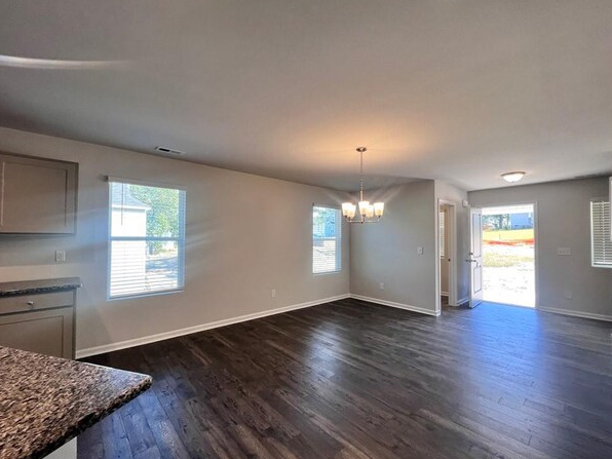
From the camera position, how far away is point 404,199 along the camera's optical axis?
540cm

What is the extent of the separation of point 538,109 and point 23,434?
133 inches

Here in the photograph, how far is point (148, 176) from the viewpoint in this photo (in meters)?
3.57

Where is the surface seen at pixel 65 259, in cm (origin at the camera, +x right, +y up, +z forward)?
(-263, -33, 299)

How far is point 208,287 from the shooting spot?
4.10 meters

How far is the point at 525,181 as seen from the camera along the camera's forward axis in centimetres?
515

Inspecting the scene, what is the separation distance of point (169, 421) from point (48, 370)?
151cm

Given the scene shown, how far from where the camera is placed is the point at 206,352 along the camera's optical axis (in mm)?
3234

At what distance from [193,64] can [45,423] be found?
1844 millimetres

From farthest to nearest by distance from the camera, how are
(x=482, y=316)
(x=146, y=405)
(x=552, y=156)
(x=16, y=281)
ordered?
(x=482, y=316)
(x=552, y=156)
(x=16, y=281)
(x=146, y=405)

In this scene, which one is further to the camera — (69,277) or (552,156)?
(552,156)

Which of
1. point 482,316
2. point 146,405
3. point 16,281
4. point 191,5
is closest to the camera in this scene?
point 191,5

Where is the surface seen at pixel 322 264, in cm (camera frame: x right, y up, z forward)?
(35, -74, 585)

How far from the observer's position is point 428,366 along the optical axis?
298 centimetres

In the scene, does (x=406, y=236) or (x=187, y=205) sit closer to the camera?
(x=187, y=205)

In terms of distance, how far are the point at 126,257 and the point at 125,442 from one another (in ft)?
7.11

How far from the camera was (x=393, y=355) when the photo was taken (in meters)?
3.24

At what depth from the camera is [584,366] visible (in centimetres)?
298

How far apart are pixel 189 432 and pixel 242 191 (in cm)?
329

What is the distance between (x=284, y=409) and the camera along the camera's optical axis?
221 centimetres

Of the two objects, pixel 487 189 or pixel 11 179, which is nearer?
pixel 11 179

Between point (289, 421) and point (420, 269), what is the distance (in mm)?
3797

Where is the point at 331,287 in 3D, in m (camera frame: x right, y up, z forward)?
(0.53, -1.23, 5.95)
